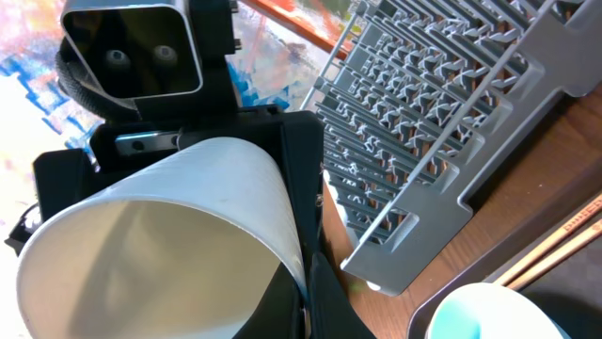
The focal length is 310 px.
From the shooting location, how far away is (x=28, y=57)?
2.658 feet

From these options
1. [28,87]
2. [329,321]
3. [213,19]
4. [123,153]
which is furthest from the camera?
[28,87]

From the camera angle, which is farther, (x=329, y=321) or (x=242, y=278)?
(x=242, y=278)

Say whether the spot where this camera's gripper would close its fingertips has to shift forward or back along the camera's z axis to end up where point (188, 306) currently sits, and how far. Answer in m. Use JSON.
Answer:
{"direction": "forward", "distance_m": 0.026}

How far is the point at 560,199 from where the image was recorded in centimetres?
27.7

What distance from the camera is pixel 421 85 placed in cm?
50.5

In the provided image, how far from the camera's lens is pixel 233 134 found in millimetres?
151

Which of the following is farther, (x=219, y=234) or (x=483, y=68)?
(x=483, y=68)

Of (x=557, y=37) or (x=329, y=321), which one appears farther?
(x=557, y=37)

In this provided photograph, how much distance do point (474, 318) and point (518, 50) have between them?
0.834ft

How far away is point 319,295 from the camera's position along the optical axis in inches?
2.65

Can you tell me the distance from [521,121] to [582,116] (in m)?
0.051

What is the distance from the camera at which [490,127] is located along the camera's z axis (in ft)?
1.005

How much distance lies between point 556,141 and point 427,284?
8.33 inches

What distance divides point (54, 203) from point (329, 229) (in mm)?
551

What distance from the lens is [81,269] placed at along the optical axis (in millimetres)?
95

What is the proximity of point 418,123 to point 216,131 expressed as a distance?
0.385 m

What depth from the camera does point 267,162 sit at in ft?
0.442

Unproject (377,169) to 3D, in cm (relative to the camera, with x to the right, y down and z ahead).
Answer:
(13.5, 0.2, 52.2)

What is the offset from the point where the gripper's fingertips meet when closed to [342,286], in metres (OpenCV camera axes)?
(0.077, 0.170, 0.432)

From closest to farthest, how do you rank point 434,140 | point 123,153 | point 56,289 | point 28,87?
1. point 56,289
2. point 123,153
3. point 434,140
4. point 28,87

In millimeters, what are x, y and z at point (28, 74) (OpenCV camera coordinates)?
(-740, -255, 830)

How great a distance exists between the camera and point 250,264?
135mm

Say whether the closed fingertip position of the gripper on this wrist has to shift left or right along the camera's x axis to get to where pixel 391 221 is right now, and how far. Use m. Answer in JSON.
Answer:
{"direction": "right", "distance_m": 0.112}

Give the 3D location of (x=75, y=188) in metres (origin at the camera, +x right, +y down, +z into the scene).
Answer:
(-0.089, 0.008, 0.121)

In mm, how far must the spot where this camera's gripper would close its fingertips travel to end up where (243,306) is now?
46

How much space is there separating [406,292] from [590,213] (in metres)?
0.220
